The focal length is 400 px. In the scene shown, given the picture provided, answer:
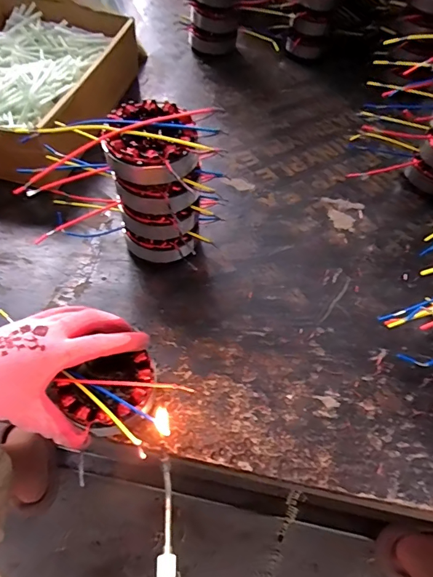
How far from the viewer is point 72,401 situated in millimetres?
343

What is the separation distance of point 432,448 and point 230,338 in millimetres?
213

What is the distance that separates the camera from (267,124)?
25.16 inches

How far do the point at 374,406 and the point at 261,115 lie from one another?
47.7 cm

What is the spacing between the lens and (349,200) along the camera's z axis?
1.810 ft

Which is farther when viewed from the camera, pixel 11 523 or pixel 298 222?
pixel 11 523

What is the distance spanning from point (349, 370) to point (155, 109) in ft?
1.050

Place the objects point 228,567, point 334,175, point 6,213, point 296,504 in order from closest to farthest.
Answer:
point 6,213
point 334,175
point 296,504
point 228,567

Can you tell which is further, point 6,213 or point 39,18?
point 39,18

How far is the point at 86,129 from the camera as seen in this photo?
0.366 meters

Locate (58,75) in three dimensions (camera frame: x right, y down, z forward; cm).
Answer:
(-20.6, -27.6, 52.5)

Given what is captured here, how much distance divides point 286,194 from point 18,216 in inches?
13.85

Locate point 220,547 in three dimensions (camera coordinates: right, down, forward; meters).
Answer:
(0.008, 0.488, 0.762)

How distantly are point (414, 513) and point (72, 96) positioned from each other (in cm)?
57.1

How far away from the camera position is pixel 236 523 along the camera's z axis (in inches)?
30.42

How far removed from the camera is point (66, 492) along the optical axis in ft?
2.647

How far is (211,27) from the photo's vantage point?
0.705 m

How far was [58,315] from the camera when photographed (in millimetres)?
359

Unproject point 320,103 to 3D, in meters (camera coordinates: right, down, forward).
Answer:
(0.173, -0.310, 0.675)

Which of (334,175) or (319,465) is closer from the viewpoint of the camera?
(319,465)

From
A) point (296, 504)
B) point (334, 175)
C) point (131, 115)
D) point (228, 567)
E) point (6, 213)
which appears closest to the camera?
point (131, 115)

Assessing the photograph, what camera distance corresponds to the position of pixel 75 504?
806mm

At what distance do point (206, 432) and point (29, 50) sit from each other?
0.588 metres
